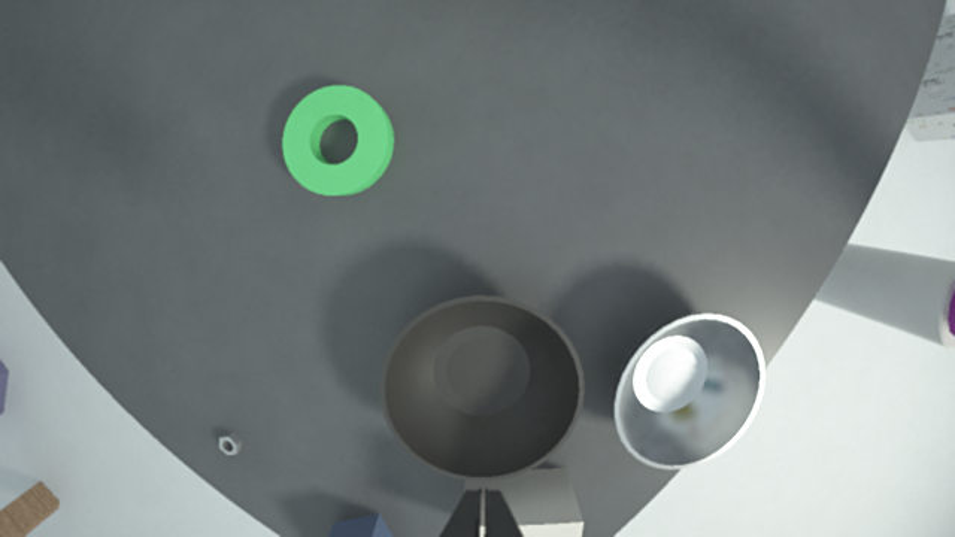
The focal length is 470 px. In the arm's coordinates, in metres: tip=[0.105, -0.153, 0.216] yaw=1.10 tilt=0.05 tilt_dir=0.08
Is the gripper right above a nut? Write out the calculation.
Nut: pixel (232, 440)
Spot straight below the gripper: (479, 339)
Offset right in the image ≈ -0.192 m
Offset up in the image ≈ -0.092 m
Image right, in the arm's axes = (cos(yaw), sin(yaw)) = (cos(1.10), sin(1.10)) = (0.454, 0.891)
Image up, in the arm's axes = (-sin(yaw), cos(yaw)) = (-0.891, 0.454)
Move = offset right * image right + offset up * image up = -0.192 * (0.454, 0.891) + (-0.092) * (-0.891, 0.454) = (-0.005, -0.213) m
Target = tip + move = (0.105, -0.153) + (-0.005, -0.213) = (0.100, -0.366) m
Length of the move = sqrt((-0.005)^2 + (-0.213)^2) = 0.213 m
Lined up (within 0.02 m)? 0.213 >= 0.02, so no
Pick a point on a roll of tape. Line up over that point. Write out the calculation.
Roll of tape: pixel (312, 129)
Spot straight below the gripper: (479, 339)
Offset right in the image ≈ -0.107 m
Offset up in the image ≈ 0.135 m
Image right, in the arm's axes = (cos(yaw), sin(yaw)) = (cos(1.10), sin(1.10)) = (0.454, 0.891)
Image up, in the arm's axes = (-sin(yaw), cos(yaw)) = (-0.891, 0.454)
Move = offset right * image right + offset up * image up = -0.107 * (0.454, 0.891) + 0.135 * (-0.891, 0.454) = (-0.169, -0.034) m
Target = tip + move = (0.105, -0.153) + (-0.169, -0.034) = (-0.064, -0.187) m
Length of the move = sqrt((-0.169)^2 + (-0.034)^2) = 0.172 m
Lined up to begin with (within 0.02 m)? 0.172 >= 0.02, so no
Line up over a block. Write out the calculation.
Block: pixel (537, 501)
Spot straight below the gripper: (479, 339)
Offset right in the image ≈ 0.041 m
Offset up in the image ≈ -0.104 m
Image right, in the arm's axes = (cos(yaw), sin(yaw)) = (cos(1.10), sin(1.10)) = (0.454, 0.891)
Image up, in the arm's axes = (-sin(yaw), cos(yaw)) = (-0.891, 0.454)
Move = offset right * image right + offset up * image up = 0.041 * (0.454, 0.891) + (-0.104) * (-0.891, 0.454) = (0.111, -0.011) m
Target = tip + move = (0.105, -0.153) + (0.111, -0.011) = (0.216, -0.164) m
Length of the move = sqrt(0.111^2 + (-0.011)^2) = 0.112 m
Lined up to begin with (within 0.02 m)? 0.112 >= 0.02, so no
